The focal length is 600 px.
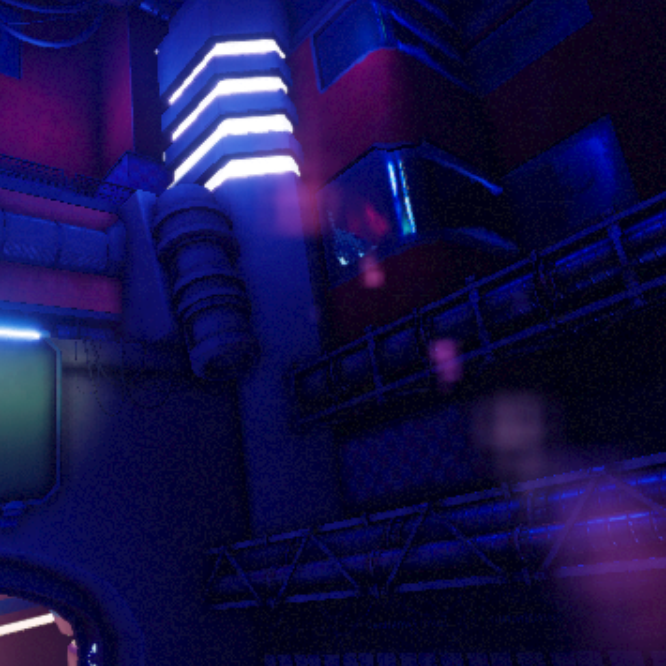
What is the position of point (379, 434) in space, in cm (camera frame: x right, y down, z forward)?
(198, 400, 2410)

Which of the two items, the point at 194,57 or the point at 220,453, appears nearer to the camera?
the point at 220,453

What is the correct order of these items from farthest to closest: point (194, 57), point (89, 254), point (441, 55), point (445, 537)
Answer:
point (194, 57) > point (441, 55) > point (89, 254) > point (445, 537)

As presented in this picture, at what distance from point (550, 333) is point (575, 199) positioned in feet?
40.6

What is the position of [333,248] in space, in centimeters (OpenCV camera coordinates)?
(12, -411, 2888)

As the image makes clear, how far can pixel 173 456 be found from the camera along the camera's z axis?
80.9ft

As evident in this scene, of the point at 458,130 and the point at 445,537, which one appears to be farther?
the point at 458,130

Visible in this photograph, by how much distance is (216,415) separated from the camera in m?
26.4

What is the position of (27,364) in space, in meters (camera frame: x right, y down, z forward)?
(-10.18, 1.01, 21.78)

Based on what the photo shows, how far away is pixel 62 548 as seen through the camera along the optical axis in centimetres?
2125

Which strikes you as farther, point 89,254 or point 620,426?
point 89,254

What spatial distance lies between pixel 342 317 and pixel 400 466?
7618mm

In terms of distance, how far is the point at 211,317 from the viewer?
23.5 meters

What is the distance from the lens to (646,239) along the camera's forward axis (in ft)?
50.7

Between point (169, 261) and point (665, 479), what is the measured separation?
2001cm

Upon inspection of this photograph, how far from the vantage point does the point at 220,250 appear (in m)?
25.6

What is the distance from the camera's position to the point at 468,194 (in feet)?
92.5

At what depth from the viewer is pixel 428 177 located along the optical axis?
86.6ft

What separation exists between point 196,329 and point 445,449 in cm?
1042

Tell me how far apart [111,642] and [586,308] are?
67.7 ft

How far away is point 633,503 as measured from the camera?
41.7 feet

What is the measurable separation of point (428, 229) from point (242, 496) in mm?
13664

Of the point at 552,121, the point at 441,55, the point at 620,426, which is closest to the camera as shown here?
the point at 620,426
